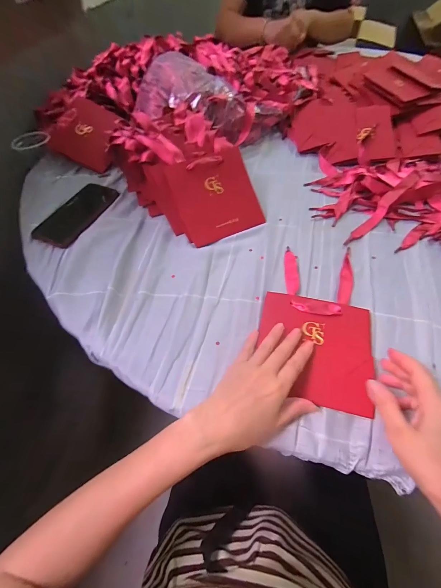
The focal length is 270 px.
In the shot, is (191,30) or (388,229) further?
(191,30)

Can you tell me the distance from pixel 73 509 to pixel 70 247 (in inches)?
14.75

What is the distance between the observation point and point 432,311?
375mm

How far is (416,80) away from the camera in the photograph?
1.968ft

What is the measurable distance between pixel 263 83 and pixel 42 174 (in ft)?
1.835

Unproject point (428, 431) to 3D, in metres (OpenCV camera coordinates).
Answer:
(0.175, 0.116, 0.230)

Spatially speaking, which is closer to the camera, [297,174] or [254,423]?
[254,423]

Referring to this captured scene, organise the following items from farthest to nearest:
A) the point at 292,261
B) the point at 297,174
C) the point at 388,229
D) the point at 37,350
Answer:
the point at 37,350 → the point at 297,174 → the point at 388,229 → the point at 292,261

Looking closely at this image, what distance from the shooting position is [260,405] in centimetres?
26.9

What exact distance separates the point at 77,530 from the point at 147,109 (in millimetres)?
733

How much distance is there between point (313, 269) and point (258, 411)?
24.5cm

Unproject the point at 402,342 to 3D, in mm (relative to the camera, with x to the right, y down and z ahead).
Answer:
(233, 62, 351)

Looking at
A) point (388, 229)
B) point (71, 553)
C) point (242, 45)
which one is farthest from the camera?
point (242, 45)

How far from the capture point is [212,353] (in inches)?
13.96

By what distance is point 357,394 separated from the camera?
30.6cm

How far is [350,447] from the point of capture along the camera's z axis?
0.286 meters

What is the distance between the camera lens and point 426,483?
0.219 metres

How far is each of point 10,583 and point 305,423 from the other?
0.959ft

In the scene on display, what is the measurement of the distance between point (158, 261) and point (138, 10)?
3.247 ft

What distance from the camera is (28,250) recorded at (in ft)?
1.545

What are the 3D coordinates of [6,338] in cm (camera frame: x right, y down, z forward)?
(-50.2, 10.4, 64.2)

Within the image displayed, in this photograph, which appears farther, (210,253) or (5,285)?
(5,285)

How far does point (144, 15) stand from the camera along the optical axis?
0.904m
